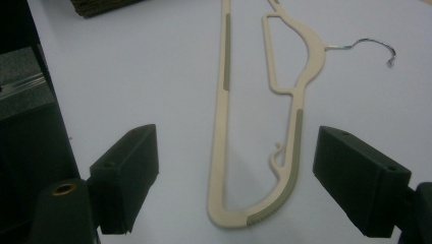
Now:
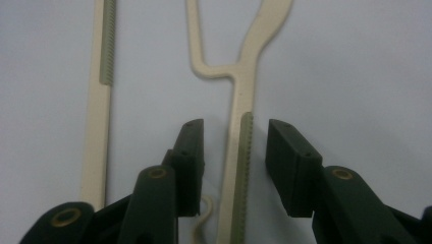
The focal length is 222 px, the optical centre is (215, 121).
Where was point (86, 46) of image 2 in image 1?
[214, 73]
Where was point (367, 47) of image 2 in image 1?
[366, 88]
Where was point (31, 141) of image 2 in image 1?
[187, 111]
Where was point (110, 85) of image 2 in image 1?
[228, 91]
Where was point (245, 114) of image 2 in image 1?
[298, 109]
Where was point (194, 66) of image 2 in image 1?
[271, 87]
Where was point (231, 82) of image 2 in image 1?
[291, 97]
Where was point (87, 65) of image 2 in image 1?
[215, 81]
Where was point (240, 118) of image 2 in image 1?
[296, 112]
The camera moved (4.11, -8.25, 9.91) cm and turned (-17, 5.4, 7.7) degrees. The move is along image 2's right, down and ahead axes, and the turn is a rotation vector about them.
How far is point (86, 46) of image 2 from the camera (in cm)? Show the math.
Same point in image 1: (214, 73)
Lens distortion: small
Corrected for the turn = (214, 73) rotated by (17, -5.4, -7.7) degrees = (179, -1)
Parallax in x = 179 - 86 = 93 px
Pixels from centre = 179 - 215 = -36 px
Depth = (focal length × move right - pixels from centre × move ahead) / parallax = (222 × 4.11 - (-36) × 9.91) / 93 = (912.42 - (-356.76)) / 93 = 1269.18 / 93 = 13.6 cm
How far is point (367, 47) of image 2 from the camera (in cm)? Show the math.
Same point in image 1: (366, 88)
Lens distortion: small
Corrected for the turn = (366, 88) rotated by (17, -5.4, -7.7) degrees = (341, -1)
Parallax in y = -1 - 47 = -48 px
Pixels from centre = -1 - 121 = -122 px
Depth = (focal length × move down - pixels from centre × move ahead) / parallax = (222 × (-8.25) - (-122) × 9.91) / (-48) = (-1831.5 - (-1209.02)) / (-48) = -622.48 / (-48) = 13.0 cm
